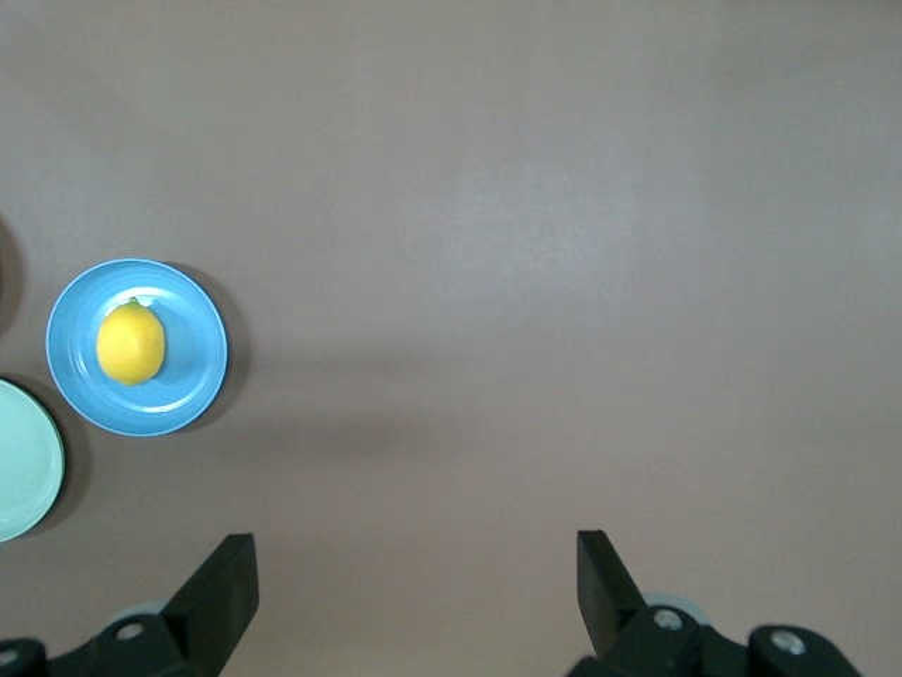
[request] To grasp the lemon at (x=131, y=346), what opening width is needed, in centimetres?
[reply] roughly 7.4 cm
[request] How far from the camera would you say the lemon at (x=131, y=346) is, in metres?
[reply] roughly 0.557 m
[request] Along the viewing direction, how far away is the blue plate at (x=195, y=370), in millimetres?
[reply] roughly 611 mm
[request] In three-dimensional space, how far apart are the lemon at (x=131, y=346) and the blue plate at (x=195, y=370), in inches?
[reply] roughly 2.9 in
